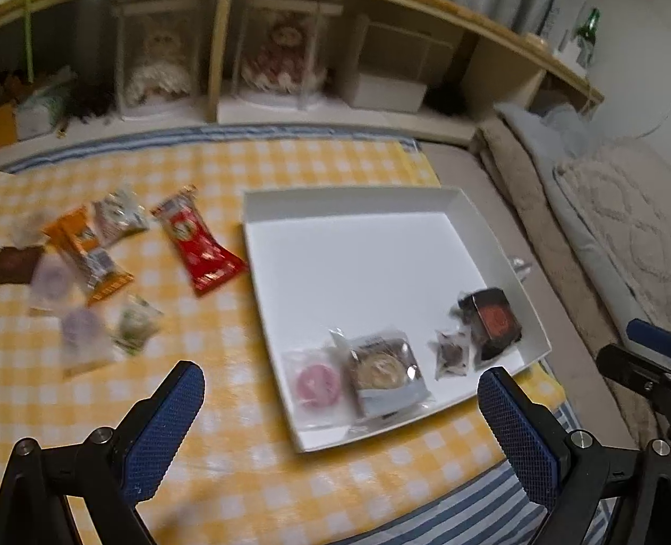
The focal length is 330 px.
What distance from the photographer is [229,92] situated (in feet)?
1.769

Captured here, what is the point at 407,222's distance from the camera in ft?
1.523

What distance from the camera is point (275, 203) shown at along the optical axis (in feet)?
1.240

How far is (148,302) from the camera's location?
300 mm

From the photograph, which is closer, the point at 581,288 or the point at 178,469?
the point at 178,469

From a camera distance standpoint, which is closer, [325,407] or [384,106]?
[325,407]

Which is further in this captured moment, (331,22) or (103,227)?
(331,22)

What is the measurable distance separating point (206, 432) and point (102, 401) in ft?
0.330

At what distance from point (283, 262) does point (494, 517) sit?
361 mm

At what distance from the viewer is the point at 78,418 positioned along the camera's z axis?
0.211 meters

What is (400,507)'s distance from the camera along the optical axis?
0.795 feet

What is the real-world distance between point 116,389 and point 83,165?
32.3cm

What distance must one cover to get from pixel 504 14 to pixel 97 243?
1108 mm

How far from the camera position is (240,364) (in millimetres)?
298

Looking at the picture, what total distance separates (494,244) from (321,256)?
23.5cm

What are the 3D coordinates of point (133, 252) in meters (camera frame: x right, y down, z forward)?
(-0.221, -0.021, 0.323)

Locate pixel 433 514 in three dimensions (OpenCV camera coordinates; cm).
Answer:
(9.0, 22.5, 24.5)

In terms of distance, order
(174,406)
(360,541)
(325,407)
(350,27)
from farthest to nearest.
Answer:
(350,27) → (325,407) → (360,541) → (174,406)

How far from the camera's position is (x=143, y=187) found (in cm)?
37.2

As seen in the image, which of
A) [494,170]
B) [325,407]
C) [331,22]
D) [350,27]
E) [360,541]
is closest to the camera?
[360,541]

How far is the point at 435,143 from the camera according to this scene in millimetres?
674

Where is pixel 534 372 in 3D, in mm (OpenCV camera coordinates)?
(258, 131, 372)

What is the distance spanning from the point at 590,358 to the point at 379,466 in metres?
0.435
